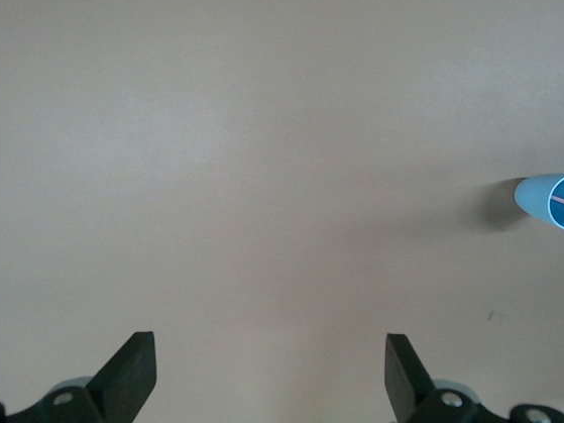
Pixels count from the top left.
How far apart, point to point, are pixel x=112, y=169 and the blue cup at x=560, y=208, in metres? Approximately 0.699 metres.
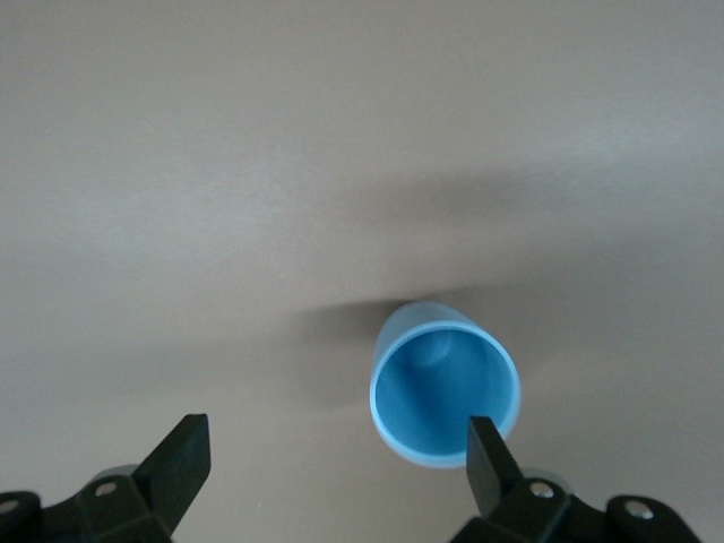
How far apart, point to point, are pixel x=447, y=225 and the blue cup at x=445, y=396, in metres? Approximately 0.117 metres.
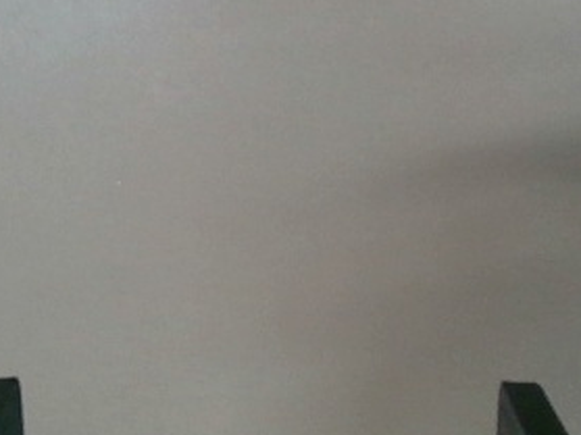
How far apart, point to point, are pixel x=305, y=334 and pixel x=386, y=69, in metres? Approximately 0.225 metres.
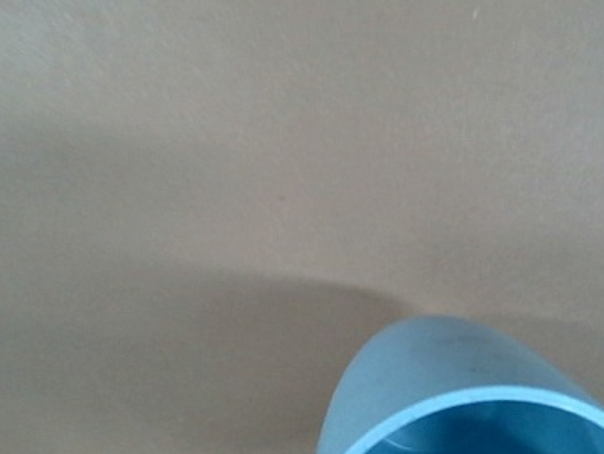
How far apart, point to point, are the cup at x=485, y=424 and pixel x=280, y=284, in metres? Approximately 0.090 metres.
